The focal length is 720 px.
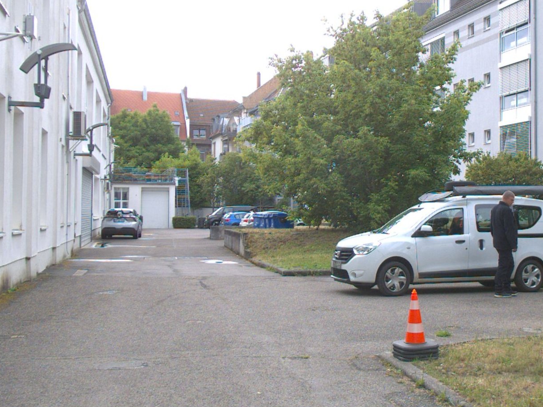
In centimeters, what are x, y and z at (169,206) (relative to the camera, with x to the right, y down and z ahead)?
(-923, 25, 6698)

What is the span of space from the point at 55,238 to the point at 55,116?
3.09 meters

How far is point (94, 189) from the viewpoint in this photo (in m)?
37.1

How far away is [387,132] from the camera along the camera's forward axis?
24983mm

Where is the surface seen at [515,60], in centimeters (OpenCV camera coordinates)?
(1297, -727, 3721)

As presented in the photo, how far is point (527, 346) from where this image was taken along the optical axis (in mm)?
6908

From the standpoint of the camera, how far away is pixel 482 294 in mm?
13189

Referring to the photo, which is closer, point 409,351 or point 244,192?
point 409,351

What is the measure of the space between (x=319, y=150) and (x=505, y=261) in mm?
12264

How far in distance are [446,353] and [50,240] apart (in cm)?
1418

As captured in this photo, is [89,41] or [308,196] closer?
[308,196]

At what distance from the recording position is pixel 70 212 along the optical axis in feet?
80.1

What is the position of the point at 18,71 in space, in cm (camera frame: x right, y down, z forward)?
(-475, -239, 1404)

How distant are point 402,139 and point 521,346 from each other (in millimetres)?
17238

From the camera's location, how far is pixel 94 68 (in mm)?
35625

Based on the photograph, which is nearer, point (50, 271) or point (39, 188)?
point (39, 188)

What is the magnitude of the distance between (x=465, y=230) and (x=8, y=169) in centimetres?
826

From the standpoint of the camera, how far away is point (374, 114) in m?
23.6

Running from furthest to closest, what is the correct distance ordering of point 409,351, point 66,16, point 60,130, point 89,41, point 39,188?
point 89,41, point 66,16, point 60,130, point 39,188, point 409,351

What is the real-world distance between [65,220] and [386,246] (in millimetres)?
12806

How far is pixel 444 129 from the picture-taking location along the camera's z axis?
23405 millimetres

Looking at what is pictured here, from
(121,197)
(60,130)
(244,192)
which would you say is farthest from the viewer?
(244,192)

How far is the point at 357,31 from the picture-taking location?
2933cm
